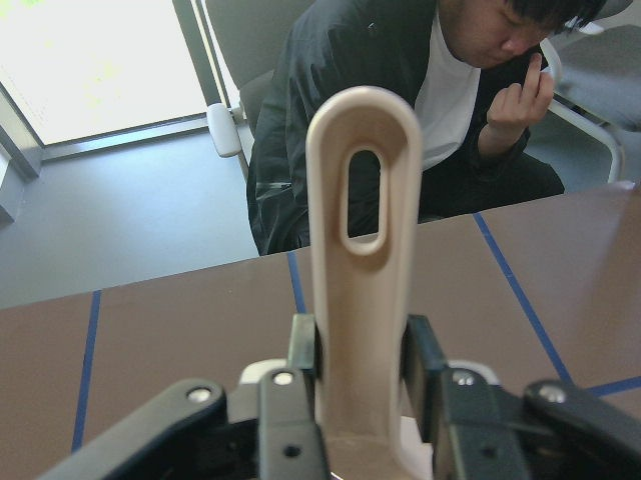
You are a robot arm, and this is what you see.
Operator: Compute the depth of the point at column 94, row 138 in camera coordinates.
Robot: 2.207 m
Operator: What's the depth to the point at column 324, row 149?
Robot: 0.125 m
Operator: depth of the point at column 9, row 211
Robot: 1.890 m
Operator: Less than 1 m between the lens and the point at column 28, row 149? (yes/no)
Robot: no
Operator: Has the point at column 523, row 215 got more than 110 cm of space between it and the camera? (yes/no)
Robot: no
